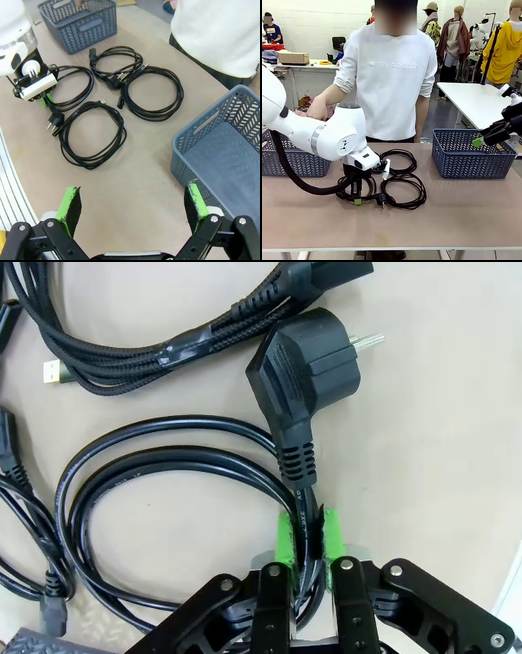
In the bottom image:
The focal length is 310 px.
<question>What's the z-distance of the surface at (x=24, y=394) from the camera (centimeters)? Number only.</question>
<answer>14.2</answer>
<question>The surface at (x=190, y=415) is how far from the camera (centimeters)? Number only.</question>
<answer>14.2</answer>
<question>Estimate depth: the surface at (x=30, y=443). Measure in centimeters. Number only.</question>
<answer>15.3</answer>
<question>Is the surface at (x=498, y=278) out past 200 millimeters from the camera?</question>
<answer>no</answer>
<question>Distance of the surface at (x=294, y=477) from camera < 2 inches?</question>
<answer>no</answer>
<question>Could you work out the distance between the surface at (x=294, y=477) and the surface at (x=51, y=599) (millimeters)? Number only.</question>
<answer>187</answer>
